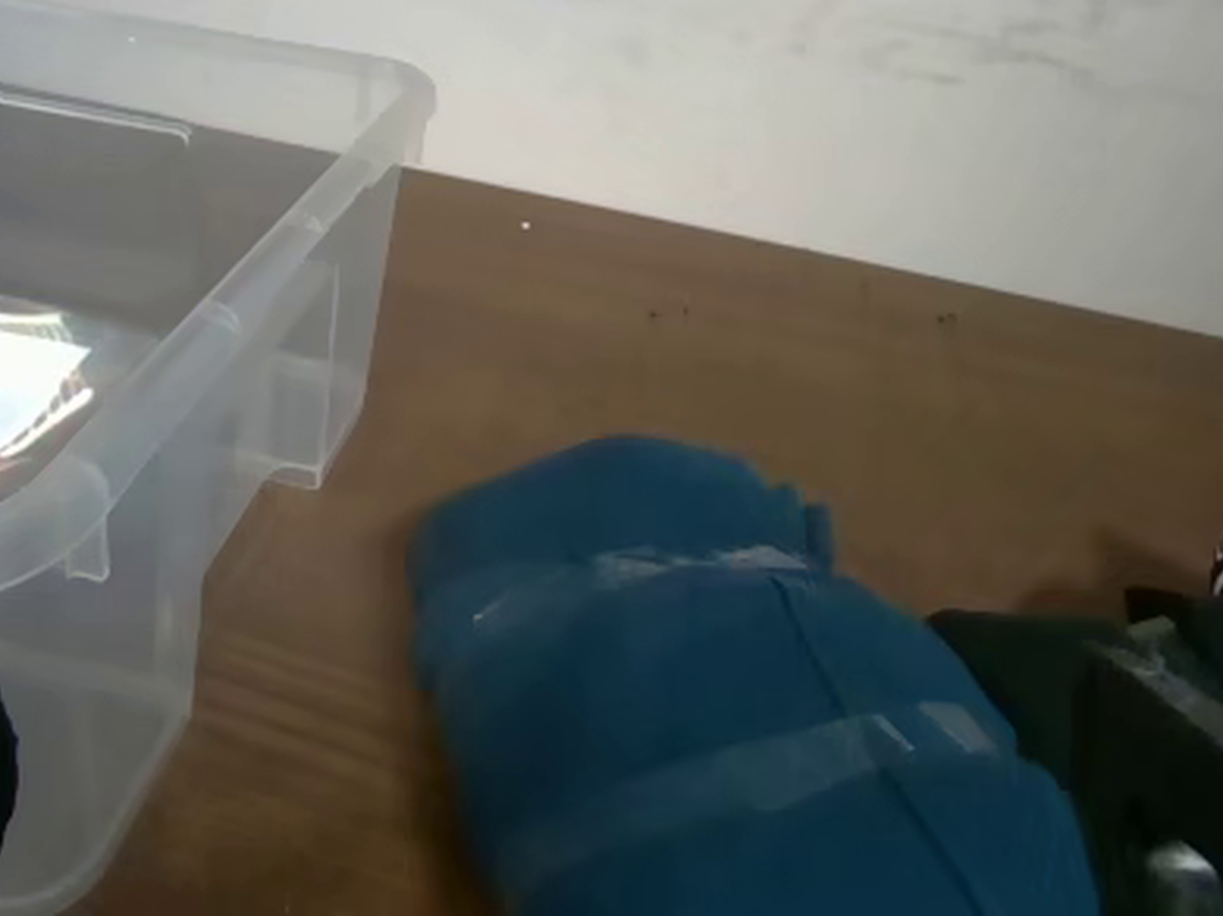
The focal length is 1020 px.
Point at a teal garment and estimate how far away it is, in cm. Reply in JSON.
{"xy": [732, 741], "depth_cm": 22.5}
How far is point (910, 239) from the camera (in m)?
0.593
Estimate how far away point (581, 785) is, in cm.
22.7
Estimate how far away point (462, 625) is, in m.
0.279
